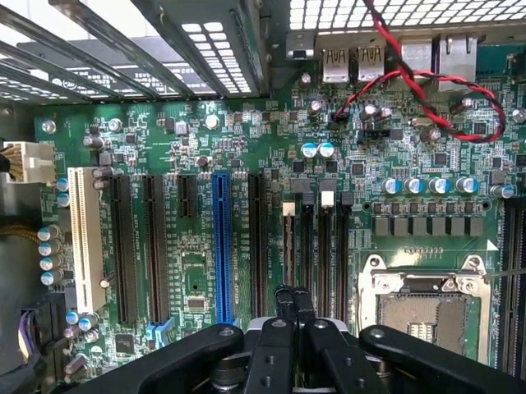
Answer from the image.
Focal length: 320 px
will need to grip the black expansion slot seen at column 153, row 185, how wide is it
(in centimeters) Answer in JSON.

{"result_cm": 1.2}

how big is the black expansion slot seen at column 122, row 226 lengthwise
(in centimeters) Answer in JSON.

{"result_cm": 8.8}

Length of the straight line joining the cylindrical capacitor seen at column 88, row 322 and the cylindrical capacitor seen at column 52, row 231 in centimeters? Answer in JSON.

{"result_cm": 5.9}

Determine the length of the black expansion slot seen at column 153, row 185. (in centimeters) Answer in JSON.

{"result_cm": 8.8}

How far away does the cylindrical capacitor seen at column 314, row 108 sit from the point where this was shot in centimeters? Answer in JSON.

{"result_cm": 17.1}

